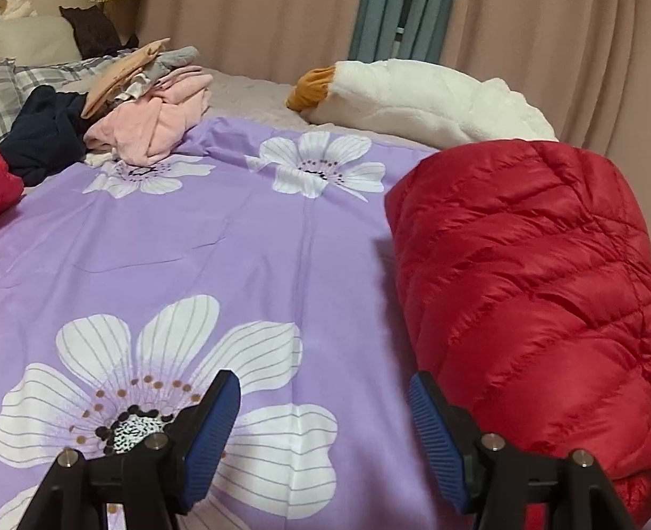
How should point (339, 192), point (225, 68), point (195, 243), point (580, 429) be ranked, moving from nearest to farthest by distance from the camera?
1. point (580, 429)
2. point (195, 243)
3. point (339, 192)
4. point (225, 68)

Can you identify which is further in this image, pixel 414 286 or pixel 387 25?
pixel 387 25

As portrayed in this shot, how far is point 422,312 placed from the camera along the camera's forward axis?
194 mm

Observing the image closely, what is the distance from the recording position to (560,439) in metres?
0.09

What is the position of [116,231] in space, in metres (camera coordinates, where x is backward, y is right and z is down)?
(-0.318, -0.240, -0.043)

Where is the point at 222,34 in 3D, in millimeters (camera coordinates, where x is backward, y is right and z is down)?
(-1106, -441, -1012)

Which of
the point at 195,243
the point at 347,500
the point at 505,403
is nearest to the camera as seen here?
the point at 505,403

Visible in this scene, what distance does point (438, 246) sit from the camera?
198mm

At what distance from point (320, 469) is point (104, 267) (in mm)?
265

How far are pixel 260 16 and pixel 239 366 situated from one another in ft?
4.65

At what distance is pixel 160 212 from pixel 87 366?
0.793 ft

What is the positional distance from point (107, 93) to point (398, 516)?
29.19 inches

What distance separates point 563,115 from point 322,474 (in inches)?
63.38

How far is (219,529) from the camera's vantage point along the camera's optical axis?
0.380ft

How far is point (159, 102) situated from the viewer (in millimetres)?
520

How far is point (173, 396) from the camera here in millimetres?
178

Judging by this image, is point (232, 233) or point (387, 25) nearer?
point (232, 233)

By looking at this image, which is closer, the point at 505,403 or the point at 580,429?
the point at 580,429

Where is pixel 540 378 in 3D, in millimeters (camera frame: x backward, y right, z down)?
(-112, 93, 46)

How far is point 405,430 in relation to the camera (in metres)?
0.19

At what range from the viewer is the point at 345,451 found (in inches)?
6.63

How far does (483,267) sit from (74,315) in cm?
30.0

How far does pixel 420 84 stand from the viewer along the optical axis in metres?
0.56
